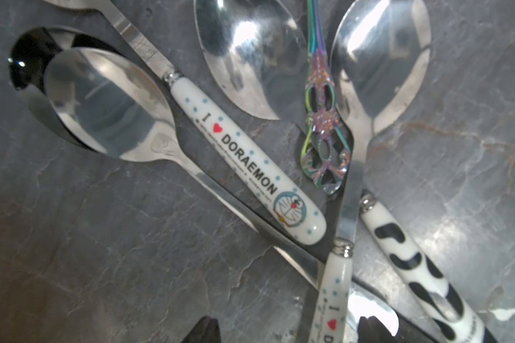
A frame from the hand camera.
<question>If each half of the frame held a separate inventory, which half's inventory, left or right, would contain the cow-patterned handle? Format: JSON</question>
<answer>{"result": "right"}</answer>
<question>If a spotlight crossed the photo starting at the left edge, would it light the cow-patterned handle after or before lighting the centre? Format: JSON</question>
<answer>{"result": "after"}</answer>
